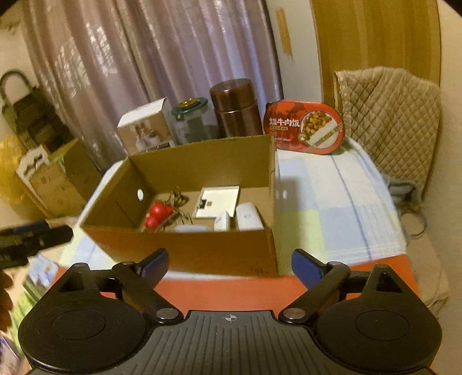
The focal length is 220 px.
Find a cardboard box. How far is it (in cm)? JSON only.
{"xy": [242, 161], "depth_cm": 42.5}
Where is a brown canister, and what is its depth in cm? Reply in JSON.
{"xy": [233, 98], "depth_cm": 46.1}
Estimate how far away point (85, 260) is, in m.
0.43
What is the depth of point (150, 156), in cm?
45.1
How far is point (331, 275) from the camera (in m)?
0.08
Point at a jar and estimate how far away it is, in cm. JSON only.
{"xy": [196, 124], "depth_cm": 52.1}
